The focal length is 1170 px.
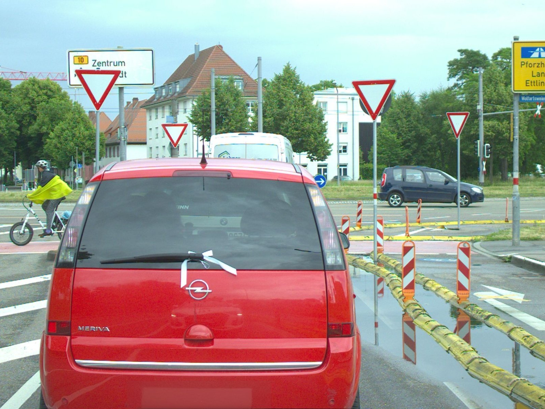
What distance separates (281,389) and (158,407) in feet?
1.94

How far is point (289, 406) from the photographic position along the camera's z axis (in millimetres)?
5595

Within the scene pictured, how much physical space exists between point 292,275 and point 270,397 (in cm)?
61

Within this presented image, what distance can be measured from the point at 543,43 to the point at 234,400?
20.7 m

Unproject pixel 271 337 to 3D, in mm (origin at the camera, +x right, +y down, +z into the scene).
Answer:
(-2, 638, 5645)

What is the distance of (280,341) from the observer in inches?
221

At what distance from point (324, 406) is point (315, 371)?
6.6 inches

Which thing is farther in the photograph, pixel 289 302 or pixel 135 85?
pixel 135 85

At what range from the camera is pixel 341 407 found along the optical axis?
566 cm

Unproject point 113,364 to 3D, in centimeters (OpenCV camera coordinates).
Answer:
(-76, 76, 559)

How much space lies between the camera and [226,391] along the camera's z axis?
5.57 m

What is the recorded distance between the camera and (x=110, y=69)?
20678 mm

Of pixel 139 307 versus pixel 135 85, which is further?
pixel 135 85

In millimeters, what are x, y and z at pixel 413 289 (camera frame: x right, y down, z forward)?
(1664, 995, 13771)

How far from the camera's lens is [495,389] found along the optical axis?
28.3 ft

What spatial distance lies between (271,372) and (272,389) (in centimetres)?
8

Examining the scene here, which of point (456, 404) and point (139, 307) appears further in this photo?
point (456, 404)

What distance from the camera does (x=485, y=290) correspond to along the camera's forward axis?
16.0 meters

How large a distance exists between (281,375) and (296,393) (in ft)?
0.48

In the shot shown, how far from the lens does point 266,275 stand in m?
5.78

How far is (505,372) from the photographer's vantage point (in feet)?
29.2

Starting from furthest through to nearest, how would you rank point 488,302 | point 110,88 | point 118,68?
point 118,68 > point 110,88 > point 488,302

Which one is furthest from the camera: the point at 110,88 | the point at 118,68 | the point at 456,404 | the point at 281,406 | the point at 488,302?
the point at 118,68
